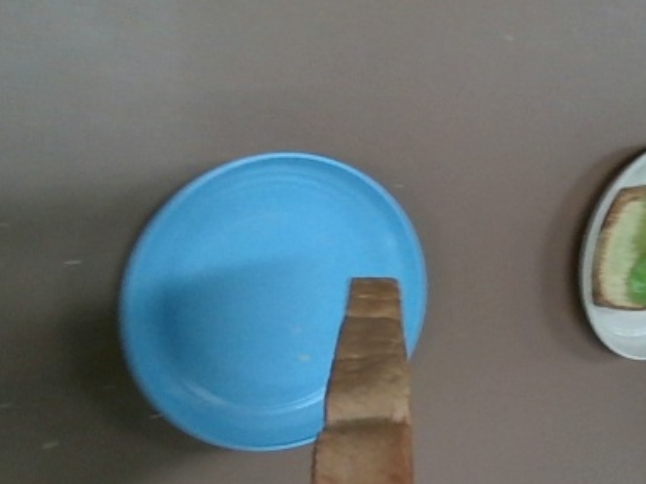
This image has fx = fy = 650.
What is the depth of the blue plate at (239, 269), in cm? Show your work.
Physical span ≈ 19.9 cm
Opposite edges: (150, 399), (385, 192)
Span in pixels = √((385 − 150)² + (399 − 192)²) = 313 px
Depth = focal length × physical span ÷ span in pixels = 650 × 19.9 ÷ 313 = 41.3 cm
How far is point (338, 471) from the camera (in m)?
0.121
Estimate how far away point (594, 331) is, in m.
0.596
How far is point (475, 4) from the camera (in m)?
0.447
